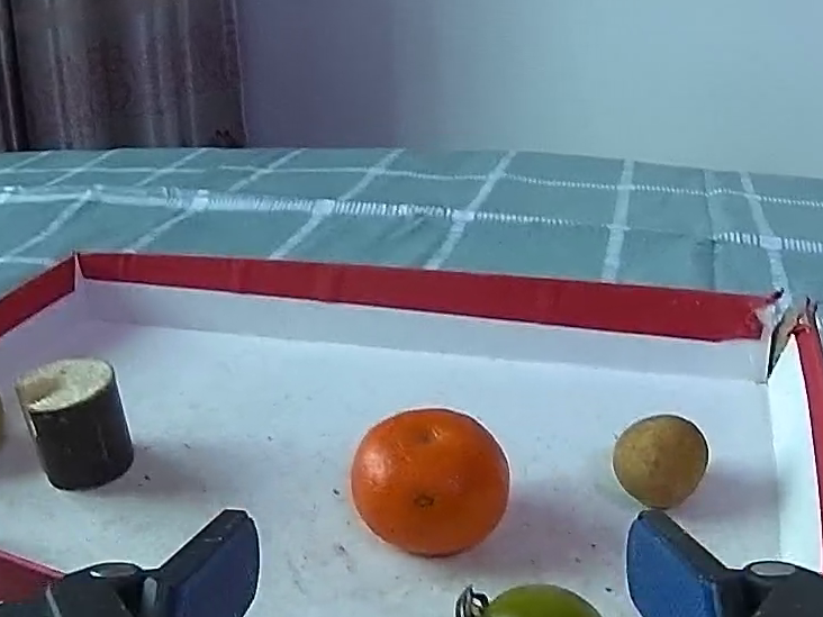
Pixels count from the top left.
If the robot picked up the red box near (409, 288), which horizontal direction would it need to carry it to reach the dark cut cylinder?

left

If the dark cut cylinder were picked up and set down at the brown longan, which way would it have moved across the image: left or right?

right

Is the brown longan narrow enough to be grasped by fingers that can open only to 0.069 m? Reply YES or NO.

YES

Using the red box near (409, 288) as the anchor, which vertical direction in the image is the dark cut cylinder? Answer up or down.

down

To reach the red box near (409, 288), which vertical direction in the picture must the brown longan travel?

up

